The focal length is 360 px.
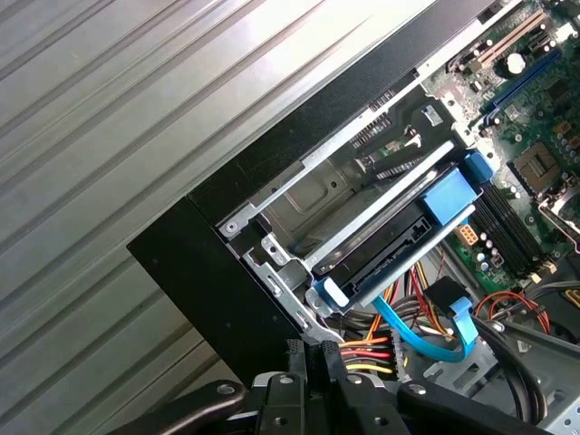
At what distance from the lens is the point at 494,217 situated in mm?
345

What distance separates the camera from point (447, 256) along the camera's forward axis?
355 millimetres

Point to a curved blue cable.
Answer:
(423, 344)

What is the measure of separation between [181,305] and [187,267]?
1.7 centimetres

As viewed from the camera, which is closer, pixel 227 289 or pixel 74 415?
pixel 227 289

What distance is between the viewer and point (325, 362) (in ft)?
0.43

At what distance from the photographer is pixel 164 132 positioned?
0.33m

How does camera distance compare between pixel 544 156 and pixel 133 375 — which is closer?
pixel 133 375

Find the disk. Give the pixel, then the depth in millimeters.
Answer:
(389, 244), 195 millimeters

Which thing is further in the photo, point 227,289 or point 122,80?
point 122,80

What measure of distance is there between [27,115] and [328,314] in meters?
0.32

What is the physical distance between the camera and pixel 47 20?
0.32m

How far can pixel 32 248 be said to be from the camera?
1.039 feet

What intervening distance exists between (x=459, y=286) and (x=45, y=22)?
39.5 cm

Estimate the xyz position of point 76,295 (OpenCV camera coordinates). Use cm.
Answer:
(-19.3, 6.7, 32.1)

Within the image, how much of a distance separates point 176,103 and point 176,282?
226 mm

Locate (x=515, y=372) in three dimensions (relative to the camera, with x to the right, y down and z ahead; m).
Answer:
(0.165, 0.110, 0.260)

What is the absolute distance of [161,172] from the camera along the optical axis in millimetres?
331

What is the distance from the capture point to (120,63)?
32.7 cm
